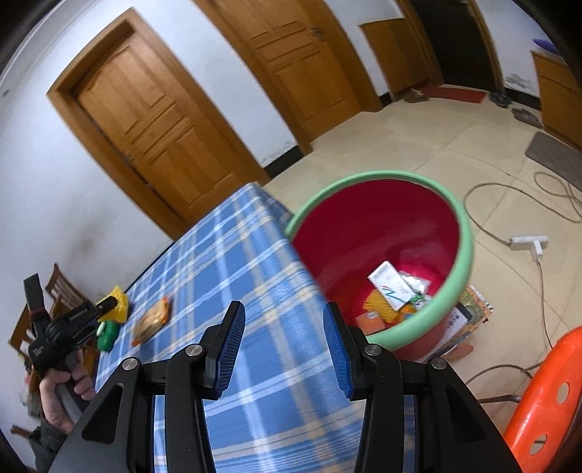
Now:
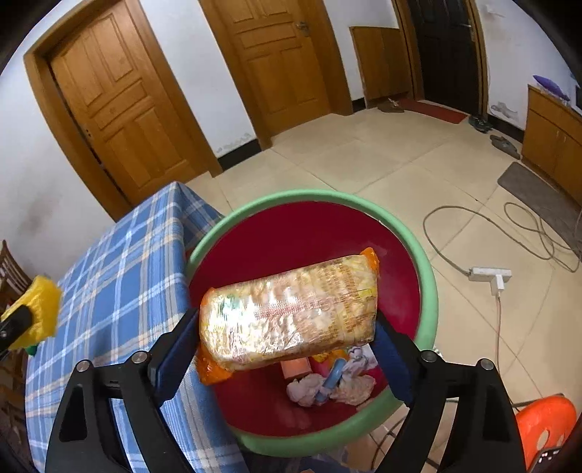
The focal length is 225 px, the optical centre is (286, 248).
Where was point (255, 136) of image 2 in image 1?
[295, 143]
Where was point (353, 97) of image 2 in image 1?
[379, 93]
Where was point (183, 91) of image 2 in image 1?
[220, 109]
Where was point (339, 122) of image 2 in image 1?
[371, 119]
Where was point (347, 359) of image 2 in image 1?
[414, 314]
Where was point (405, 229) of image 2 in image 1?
[442, 186]
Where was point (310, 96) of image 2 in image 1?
[339, 98]
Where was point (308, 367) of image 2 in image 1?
[382, 324]
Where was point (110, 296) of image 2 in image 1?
[213, 273]
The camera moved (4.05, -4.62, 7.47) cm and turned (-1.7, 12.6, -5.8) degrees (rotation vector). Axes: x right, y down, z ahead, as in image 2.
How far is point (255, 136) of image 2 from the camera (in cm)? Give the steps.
In image 1: (295, 143)
Lens distortion: too large to triangulate
Depth ≈ 161.3 cm
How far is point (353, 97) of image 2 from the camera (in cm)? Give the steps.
In image 1: (379, 93)
Lens distortion: too large to triangulate
Depth ≈ 171.9 cm
